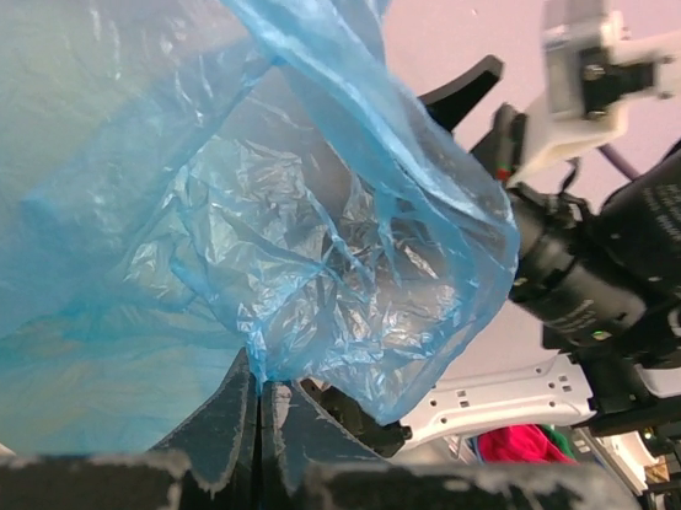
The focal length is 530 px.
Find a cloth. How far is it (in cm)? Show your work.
Pixel: (514, 444)
Edge pixels: (477, 444), (553, 444)
Apparent size = 553 - 477 = 76 px
Physical size: about 11.5 cm
Distance = focal length * physical size / apparent size = 530 * 11.5 / 76 = 80.2 cm
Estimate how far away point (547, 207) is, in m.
0.28
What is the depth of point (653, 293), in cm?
27.7
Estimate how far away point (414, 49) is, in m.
0.62
